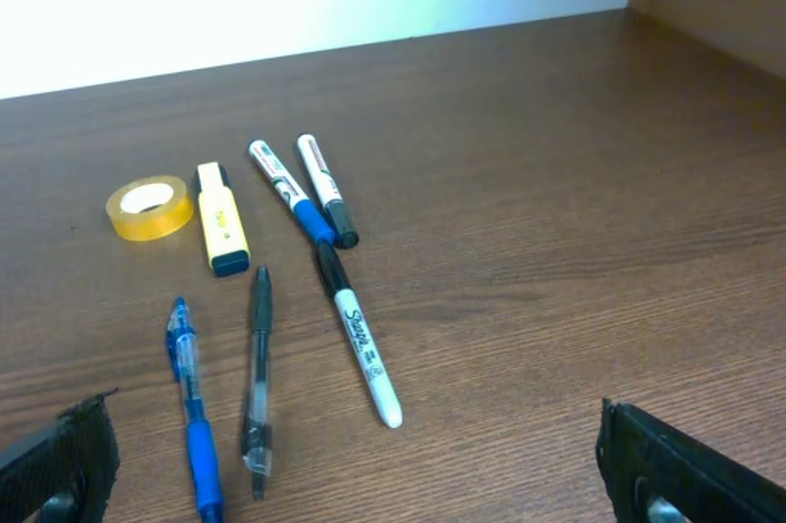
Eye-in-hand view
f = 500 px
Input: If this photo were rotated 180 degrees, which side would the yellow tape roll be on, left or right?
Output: Right
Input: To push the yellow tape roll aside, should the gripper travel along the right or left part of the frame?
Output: Left
